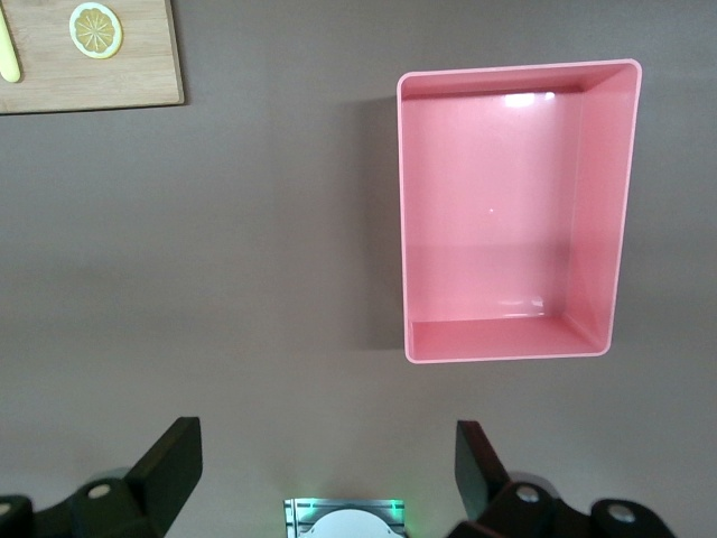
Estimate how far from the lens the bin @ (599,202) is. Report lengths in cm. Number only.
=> 50.0
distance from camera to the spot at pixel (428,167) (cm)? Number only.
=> 55.0
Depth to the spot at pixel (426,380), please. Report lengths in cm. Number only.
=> 63.4
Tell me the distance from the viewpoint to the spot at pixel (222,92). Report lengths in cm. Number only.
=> 53.1
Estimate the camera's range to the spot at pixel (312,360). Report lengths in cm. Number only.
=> 63.0
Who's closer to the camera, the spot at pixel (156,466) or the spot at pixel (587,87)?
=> spot at pixel (156,466)
